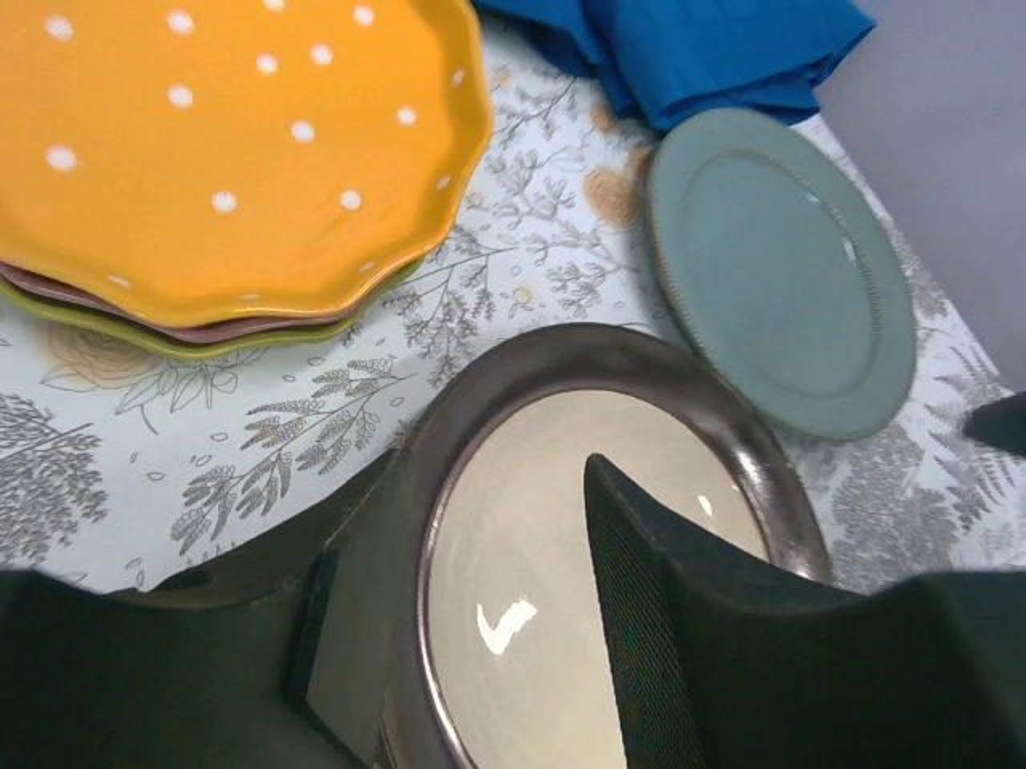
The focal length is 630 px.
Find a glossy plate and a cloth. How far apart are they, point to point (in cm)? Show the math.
Glossy plate: at (781, 276), depth ≈ 38.9 cm
Cloth: at (670, 60), depth ≈ 35.0 cm
Gap across the image ≈ 13.9 cm
Depth gap = 38.9 - 35.0 = 3.9 cm
Distance = √(gap across the image² + depth gap²) = √(13.9² + 3.9²) = 14.4 cm
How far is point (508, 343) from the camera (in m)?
0.248
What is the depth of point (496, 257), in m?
0.311
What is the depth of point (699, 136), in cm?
37.9
